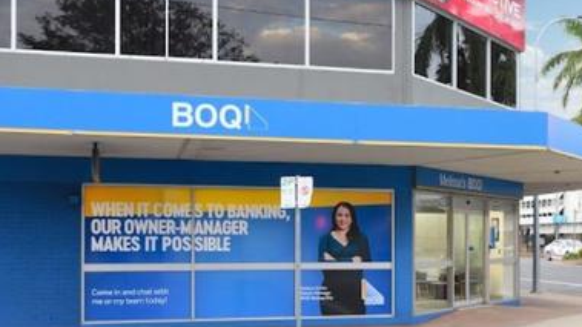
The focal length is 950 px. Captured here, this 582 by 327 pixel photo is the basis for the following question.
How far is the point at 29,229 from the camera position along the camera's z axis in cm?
1582

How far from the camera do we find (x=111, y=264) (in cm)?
1608

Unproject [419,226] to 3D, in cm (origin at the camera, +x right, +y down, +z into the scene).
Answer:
(241, 118, 1777)

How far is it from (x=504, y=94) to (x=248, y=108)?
9551 millimetres

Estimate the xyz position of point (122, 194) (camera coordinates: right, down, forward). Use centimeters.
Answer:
(-281, 51, 1615)

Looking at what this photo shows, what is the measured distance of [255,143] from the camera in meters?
13.9

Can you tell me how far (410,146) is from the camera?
14.0 meters

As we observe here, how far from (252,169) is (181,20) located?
2873mm

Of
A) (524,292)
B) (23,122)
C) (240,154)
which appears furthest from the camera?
(524,292)

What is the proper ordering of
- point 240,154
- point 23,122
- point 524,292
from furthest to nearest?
point 524,292 > point 240,154 > point 23,122

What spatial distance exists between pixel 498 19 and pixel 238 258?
8.28 metres

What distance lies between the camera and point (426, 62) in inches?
711

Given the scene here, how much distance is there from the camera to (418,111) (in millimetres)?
13698

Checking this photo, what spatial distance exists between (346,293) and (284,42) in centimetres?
463

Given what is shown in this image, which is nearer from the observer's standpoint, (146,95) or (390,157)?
(146,95)

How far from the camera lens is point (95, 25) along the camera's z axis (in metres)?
16.4

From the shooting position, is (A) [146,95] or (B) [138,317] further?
(B) [138,317]

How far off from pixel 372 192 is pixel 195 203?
3157 mm

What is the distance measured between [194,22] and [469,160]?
535 cm

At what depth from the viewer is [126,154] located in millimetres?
15624

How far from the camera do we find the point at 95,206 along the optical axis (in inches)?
633

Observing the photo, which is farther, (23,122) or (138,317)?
(138,317)

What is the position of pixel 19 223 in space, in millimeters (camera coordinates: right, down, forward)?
(-4397, 968, 15798)
